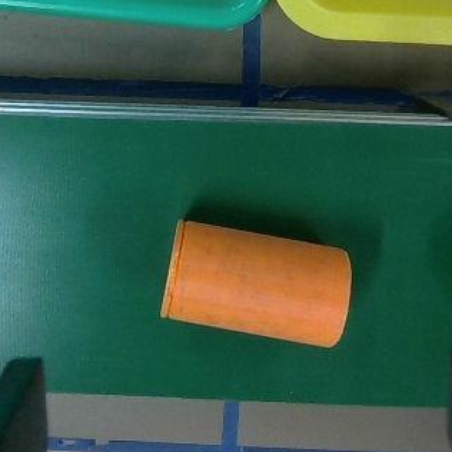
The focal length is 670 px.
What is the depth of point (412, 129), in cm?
30.6
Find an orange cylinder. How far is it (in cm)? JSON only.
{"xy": [236, 279], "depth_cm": 29.6}
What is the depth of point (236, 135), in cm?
30.9
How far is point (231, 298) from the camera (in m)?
0.296
